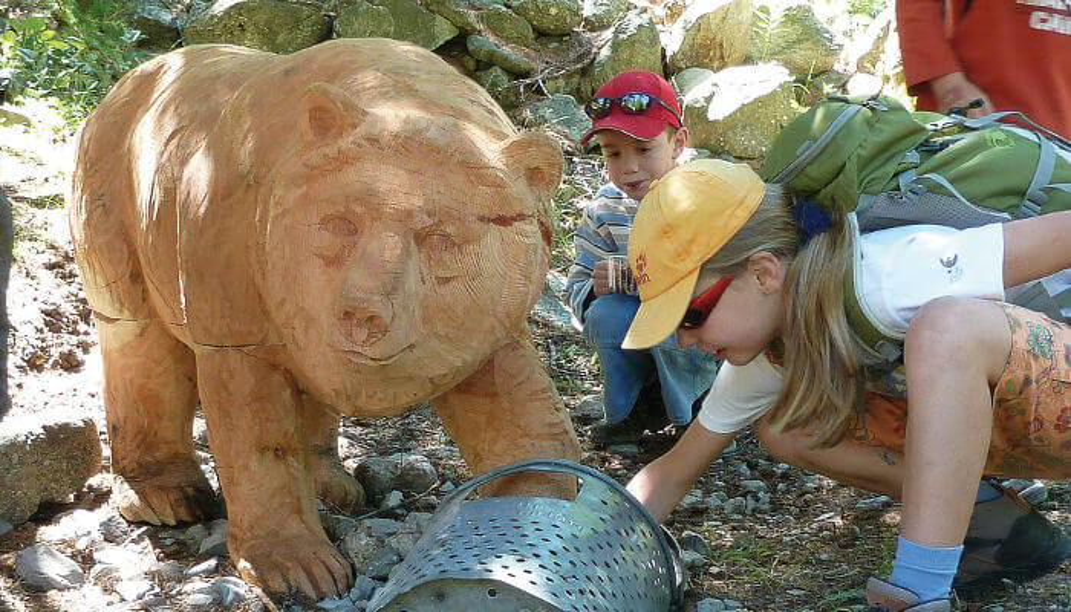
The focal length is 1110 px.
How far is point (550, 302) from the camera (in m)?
5.902
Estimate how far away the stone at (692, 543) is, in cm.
337.9
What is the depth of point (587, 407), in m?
4.824
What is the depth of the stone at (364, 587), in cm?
303.1
